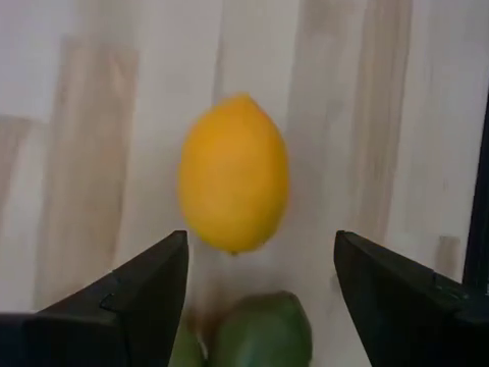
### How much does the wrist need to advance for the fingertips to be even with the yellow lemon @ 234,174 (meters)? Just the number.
0.041

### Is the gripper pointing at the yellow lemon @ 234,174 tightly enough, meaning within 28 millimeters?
Yes

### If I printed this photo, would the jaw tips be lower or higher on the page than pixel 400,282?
Higher

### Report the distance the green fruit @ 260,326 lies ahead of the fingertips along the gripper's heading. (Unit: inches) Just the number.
1.3

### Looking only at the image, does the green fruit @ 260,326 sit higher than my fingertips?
No

